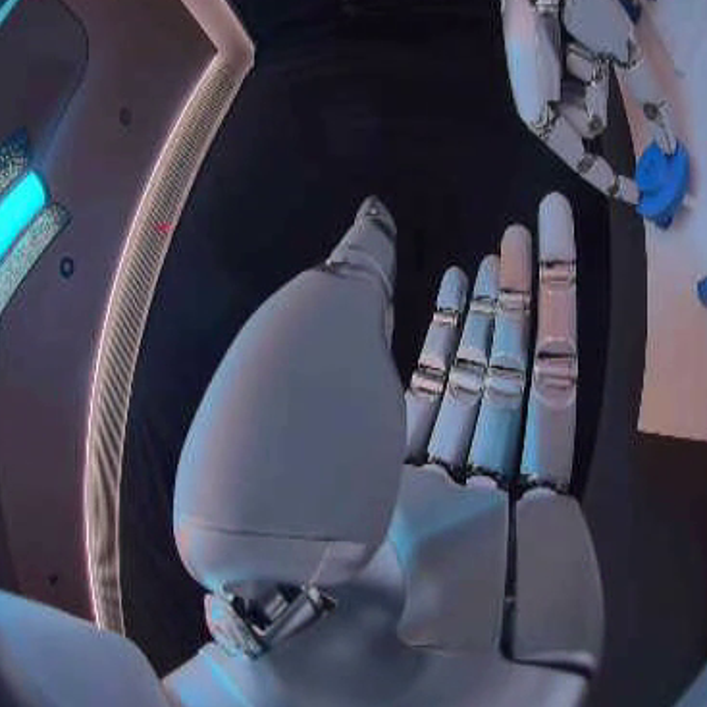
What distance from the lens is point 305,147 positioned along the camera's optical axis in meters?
0.827

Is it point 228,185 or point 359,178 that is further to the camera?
point 228,185

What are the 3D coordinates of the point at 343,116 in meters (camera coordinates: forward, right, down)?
(0.785, -0.044, -0.680)

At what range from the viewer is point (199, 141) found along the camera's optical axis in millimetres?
1133

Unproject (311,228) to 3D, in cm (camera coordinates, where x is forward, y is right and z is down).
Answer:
(73.7, -12.9, -29.6)

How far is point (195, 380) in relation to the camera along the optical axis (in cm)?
81.2

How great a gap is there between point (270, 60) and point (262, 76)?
0.465 feet

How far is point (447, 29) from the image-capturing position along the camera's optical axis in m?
0.654

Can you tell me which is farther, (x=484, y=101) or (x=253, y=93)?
(x=253, y=93)

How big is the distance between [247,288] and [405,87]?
2.533ft

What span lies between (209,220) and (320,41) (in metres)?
0.983

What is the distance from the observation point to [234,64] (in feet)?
3.970

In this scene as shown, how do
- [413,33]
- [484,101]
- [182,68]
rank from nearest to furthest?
1. [484,101]
2. [413,33]
3. [182,68]

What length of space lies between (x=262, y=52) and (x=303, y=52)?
0.551 meters

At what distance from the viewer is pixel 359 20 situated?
0.903 metres

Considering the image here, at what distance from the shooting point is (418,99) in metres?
0.667

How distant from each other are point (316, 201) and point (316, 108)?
41.7cm

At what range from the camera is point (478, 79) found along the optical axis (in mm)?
583

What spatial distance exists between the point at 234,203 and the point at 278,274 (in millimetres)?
426

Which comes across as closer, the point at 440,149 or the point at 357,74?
the point at 440,149

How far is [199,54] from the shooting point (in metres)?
1.041

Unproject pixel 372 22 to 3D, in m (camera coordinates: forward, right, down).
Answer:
(0.856, 0.073, -1.298)

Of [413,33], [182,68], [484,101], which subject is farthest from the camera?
[182,68]
